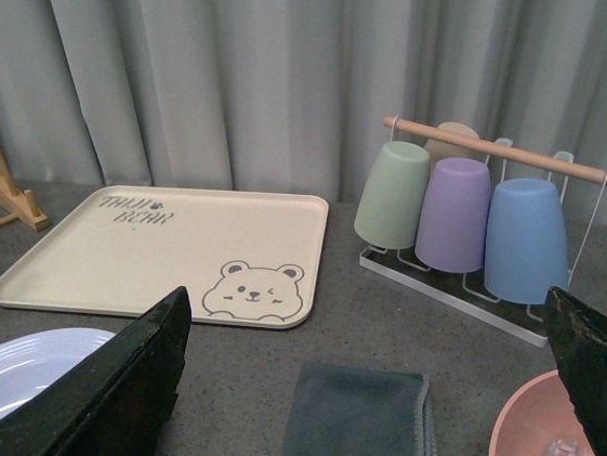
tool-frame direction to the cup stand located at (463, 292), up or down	down
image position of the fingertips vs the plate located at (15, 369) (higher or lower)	higher
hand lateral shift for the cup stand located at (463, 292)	15.1 centimeters right
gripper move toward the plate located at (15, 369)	29.2 centimeters left, then 26.1 centimeters down, then 18.6 centimeters forward
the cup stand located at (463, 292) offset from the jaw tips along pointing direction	29.8 centimeters
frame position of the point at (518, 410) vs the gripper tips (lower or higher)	lower
